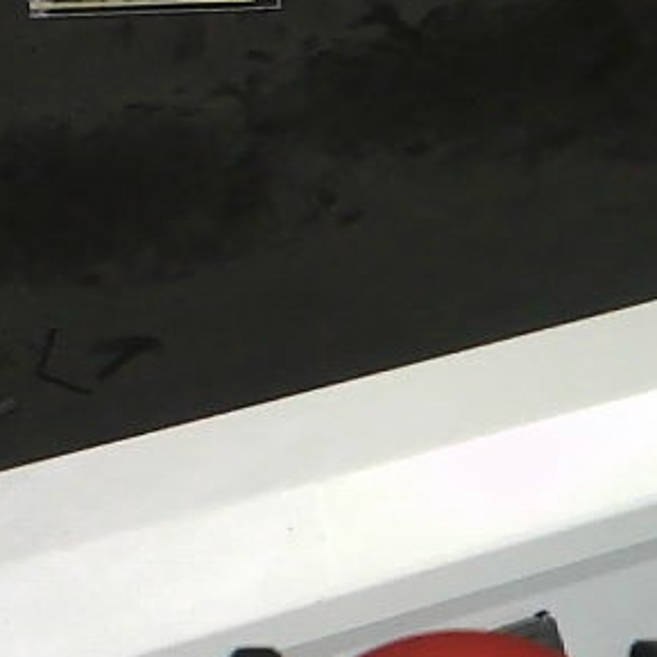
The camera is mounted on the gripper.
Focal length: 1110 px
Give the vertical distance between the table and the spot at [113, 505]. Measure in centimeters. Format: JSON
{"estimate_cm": 2.6}

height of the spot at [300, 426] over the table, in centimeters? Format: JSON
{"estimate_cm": 2.4}

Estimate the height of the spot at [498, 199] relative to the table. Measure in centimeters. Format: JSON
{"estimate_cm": 0.0}

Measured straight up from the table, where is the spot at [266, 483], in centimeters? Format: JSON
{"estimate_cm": 2.4}

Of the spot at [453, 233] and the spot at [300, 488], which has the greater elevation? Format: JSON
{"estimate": "spot at [300, 488]"}

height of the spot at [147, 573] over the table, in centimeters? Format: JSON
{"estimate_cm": 2.2}

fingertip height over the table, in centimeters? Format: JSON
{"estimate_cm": 14.3}

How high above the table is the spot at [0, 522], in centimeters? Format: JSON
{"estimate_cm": 2.7}

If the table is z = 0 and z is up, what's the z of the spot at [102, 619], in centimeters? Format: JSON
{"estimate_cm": 2.0}

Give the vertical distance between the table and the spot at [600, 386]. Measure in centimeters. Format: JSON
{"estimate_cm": 2.3}

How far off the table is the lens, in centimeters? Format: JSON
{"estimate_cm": 25.9}

